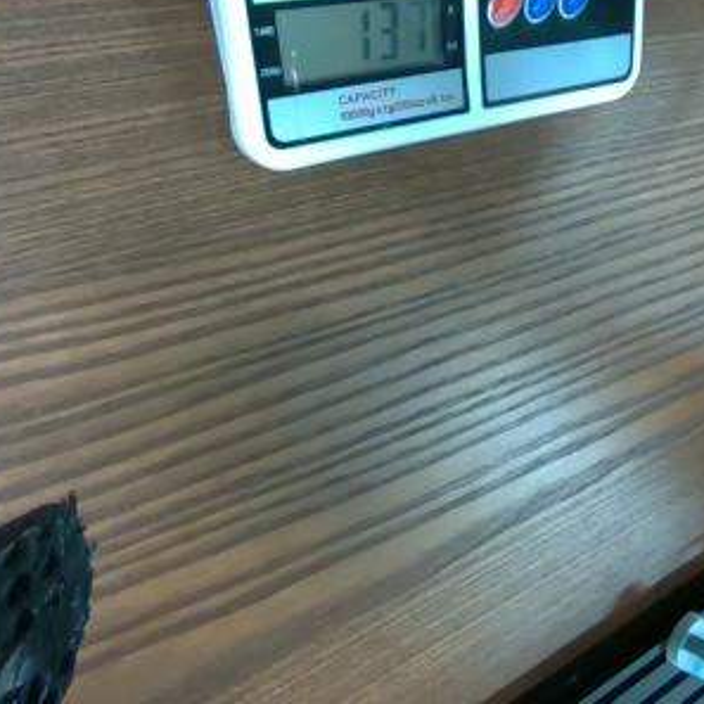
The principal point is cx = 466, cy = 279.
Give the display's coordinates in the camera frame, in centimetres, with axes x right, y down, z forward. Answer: [-3.1, -6.6, 21.3]
